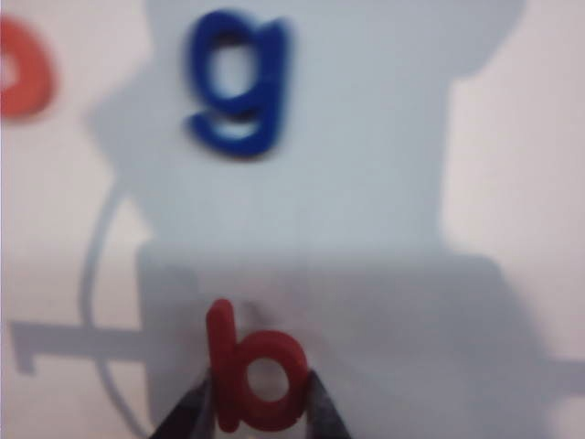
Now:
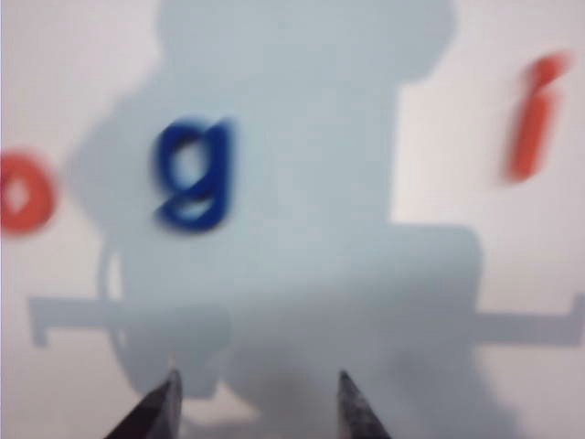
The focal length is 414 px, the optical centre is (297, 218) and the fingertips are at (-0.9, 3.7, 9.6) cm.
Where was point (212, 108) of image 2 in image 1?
out of view
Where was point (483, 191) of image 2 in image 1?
out of view
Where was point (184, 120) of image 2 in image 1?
[228, 10]
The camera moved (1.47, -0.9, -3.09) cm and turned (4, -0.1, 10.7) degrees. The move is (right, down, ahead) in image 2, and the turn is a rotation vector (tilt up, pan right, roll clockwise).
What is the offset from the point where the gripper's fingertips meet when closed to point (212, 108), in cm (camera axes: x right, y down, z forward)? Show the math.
Match in image 1: out of view, so can't triangulate
Depth ≈ 12.6 cm
Right of the camera = (x - centre x) × depth / focal length = (212 - 297) × 12.6 / 414 = -2.6 cm
Down from the camera = (y - centre y) × depth / focal length = (108 - 218) × 12.6 / 414 = -3.3 cm
Offset = (right, down, depth) - fingertips = (-2.6, -3.3, 12.6) - (-0.9, 3.7, 9.6) = (-1.7, -7.0, 3.0) cm
Between the fingers? no
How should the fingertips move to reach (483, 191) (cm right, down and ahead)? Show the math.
Match in image 1: out of view, so can't triangulate
Depth ≈ 12.7 cm
Right of the camera = (x - centre x) × depth / focal length = (483 - 297) × 12.7 / 414 = 5.7 cm
Down from the camera = (y - centre y) × depth / focal length = (191 - 218) × 12.7 / 414 = -0.8 cm
Offset = (right, down, depth) - fingertips = (5.7, -0.8, 12.7) - (-0.9, 3.7, 9.6) = (6.6, -4.5, 3.1) cm
Between the fingers? no
